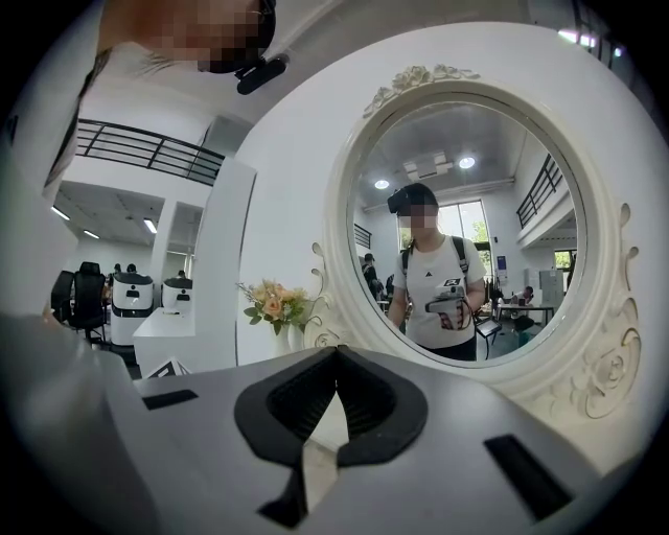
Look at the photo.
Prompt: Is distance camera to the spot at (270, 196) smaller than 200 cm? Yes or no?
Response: Yes

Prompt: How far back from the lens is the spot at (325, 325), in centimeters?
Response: 33.3

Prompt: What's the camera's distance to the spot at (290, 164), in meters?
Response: 0.613

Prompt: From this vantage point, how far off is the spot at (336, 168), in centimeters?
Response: 34.7

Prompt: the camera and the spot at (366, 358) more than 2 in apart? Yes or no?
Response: Yes

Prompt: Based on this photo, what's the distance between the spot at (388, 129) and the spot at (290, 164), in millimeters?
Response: 462

